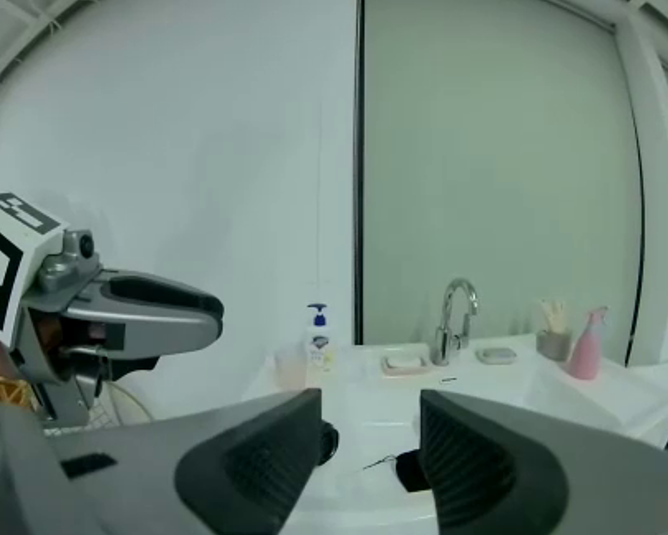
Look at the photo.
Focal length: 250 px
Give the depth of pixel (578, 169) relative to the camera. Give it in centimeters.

Around 73.8 cm.

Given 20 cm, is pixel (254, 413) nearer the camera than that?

Yes.

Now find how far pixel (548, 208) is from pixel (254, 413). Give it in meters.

Around 1.141 m.

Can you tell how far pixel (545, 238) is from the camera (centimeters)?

Around 77.0 cm.

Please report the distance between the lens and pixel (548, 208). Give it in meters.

Around 0.762 m.

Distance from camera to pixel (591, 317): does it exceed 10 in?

Yes.

